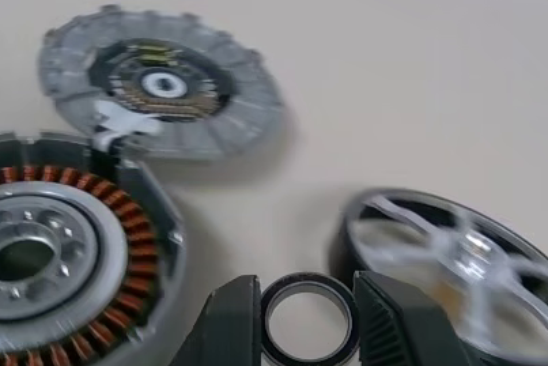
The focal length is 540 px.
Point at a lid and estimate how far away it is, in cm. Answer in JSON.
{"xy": [167, 82], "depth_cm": 20.7}
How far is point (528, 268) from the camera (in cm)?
17.0
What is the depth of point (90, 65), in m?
0.197
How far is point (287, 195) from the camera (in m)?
0.204
